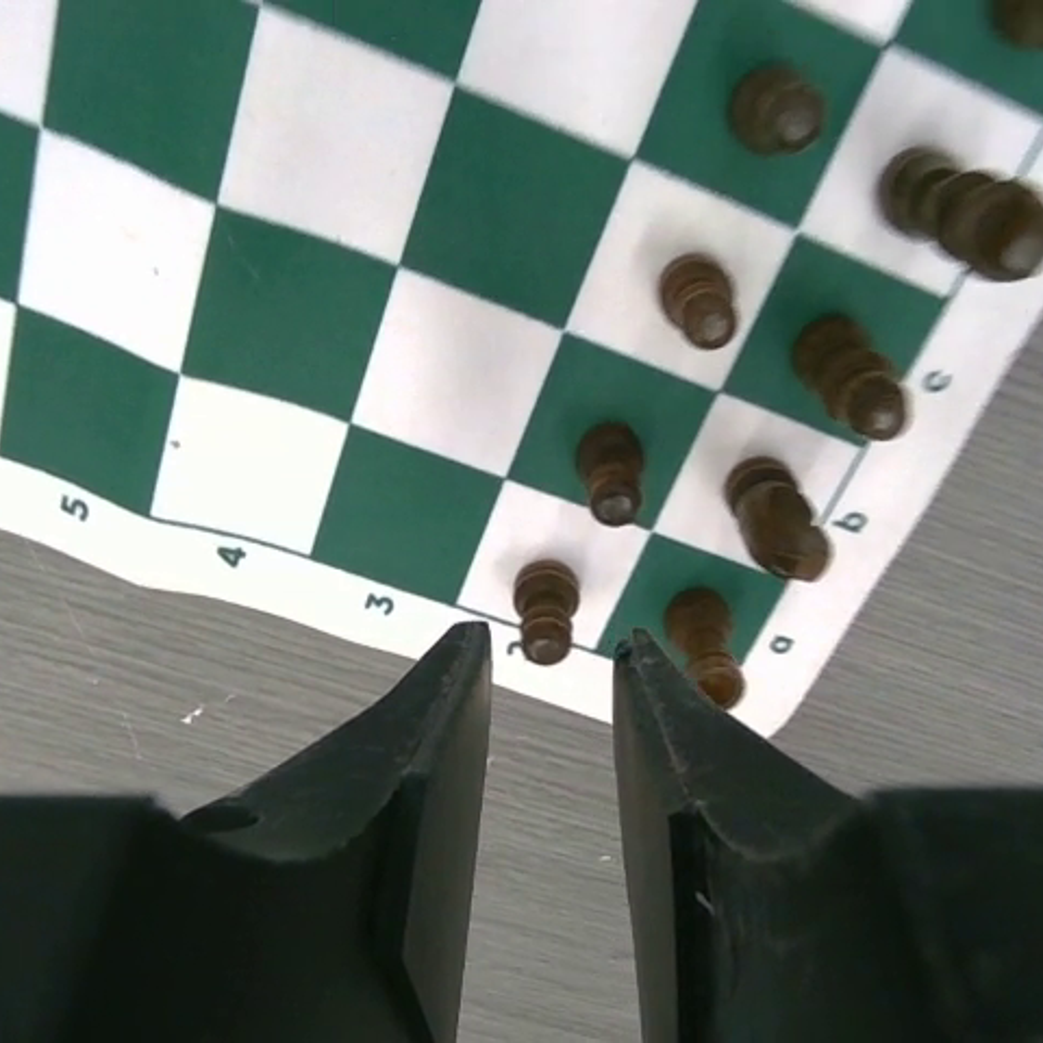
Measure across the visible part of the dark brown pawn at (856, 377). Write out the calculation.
Actual size ≈ 1.4 cm
Edge pixels: (824, 405), (880, 357)
Apparent size = √((880 - 824)² + (405 - 357)²) = 74 px
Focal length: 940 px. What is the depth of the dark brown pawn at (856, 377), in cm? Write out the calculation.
Depth = focal length · actual size / apparent size = 940 · 1.4 / 74 = 17.8 cm
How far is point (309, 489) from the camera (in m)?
0.217
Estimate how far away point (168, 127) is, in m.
0.181
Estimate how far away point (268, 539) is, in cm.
22.3
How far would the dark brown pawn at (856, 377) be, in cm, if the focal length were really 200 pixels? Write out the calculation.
Depth = focal length · actual size / apparent size = 200 · 1.4 / 74 = 3.8 cm
